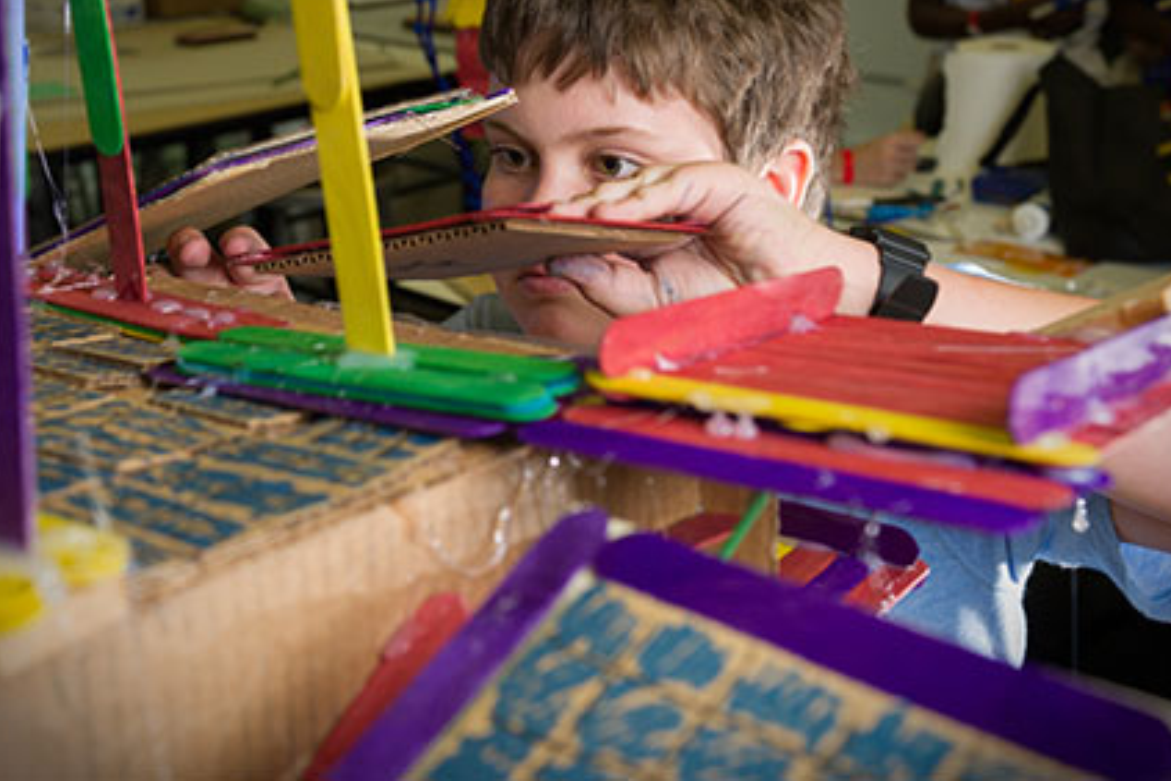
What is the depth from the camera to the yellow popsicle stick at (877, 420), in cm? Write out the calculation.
Opposite edges: (589, 381), (1097, 459)
True size across the line of sight ≈ 19.2 cm
Size in the image = √((1097 - 589)² + (459 - 381)²) = 514 px
Focal length ≈ 1300 px
Distance = focal length · true size / size in the image = 1300 · 19.2 / 514 = 48.6 cm
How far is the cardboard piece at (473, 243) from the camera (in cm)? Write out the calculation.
Opposite edges: (255, 270), (682, 222)
True size across the line of sight ≈ 23.4 cm
Size in the image = √((682 - 255)² + (270 - 222)²) = 430 px
Distance = focal length · true size / size in the image = 1300 · 23.4 / 430 = 70.7 cm
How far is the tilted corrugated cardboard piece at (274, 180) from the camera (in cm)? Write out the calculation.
Opposite edges: (38, 261), (471, 91)
True size across the line of sight ≈ 30.6 cm
Size in the image = √((471 - 38)² + (261 - 91)²) = 465 px
Distance = focal length · true size / size in the image = 1300 · 30.6 / 465 = 85.5 cm
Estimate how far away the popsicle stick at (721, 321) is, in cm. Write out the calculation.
Opposite edges: (597, 358), (842, 287)
True size across the line of sight ≈ 11.2 cm
Size in the image = √((842 - 597)² + (358 - 287)²) = 255 px
Distance = focal length · true size / size in the image = 1300 · 11.2 / 255 = 57.1 cm
